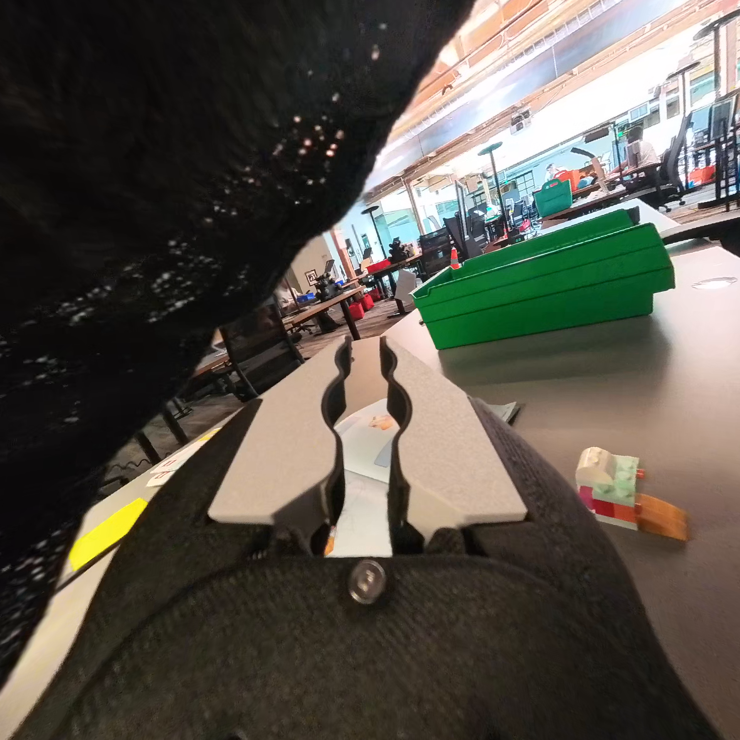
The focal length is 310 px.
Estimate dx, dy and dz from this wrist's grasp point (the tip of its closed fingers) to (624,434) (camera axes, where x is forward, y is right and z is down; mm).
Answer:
(59, 173, 59)

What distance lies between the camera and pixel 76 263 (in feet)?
0.199

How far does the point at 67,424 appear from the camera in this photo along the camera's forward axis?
0.219 feet

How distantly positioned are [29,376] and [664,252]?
0.461m

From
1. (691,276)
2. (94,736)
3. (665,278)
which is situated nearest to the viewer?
(94,736)

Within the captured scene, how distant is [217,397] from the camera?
13.980 feet

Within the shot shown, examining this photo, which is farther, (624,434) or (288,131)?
(624,434)

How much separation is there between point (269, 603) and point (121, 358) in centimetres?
6.2

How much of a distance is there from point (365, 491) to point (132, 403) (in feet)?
0.644

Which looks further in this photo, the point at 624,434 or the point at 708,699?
the point at 624,434

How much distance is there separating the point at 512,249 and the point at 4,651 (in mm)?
648

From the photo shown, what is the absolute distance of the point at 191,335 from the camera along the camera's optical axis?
8.0 cm

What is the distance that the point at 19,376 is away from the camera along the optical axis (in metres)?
0.060

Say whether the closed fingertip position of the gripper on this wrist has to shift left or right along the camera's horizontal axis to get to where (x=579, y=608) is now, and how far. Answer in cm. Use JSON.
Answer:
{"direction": "right", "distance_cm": 3.4}

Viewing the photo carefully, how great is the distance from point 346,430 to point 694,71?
692.4 cm

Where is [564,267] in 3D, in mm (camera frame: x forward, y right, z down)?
(360, 225, -119)

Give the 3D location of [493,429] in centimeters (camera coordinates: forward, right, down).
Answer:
(8.4, 3.4, 1.6)

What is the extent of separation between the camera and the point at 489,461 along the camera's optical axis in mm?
75

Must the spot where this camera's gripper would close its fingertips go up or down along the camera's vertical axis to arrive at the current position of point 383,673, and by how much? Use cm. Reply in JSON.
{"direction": "down", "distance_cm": 5.5}

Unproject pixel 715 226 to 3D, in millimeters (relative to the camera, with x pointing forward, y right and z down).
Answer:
(678, 754, -313)

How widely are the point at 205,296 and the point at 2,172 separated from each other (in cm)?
3.5

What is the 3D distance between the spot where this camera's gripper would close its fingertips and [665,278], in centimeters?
36.7

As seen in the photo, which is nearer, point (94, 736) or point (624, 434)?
point (94, 736)

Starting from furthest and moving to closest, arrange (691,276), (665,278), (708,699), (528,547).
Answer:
1. (691,276)
2. (665,278)
3. (708,699)
4. (528,547)

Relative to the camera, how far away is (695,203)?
4.146 m

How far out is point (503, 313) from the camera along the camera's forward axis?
0.420 metres

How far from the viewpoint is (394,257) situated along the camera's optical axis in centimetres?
466.8
